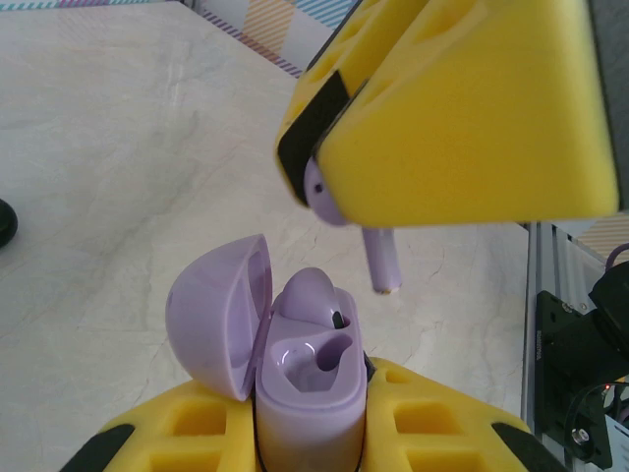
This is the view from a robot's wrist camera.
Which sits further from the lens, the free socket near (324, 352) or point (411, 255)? I think point (411, 255).
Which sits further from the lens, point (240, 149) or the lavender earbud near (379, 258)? I think point (240, 149).
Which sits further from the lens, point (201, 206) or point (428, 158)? I think point (201, 206).
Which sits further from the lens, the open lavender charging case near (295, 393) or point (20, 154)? I think point (20, 154).
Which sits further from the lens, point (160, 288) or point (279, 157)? I think point (160, 288).
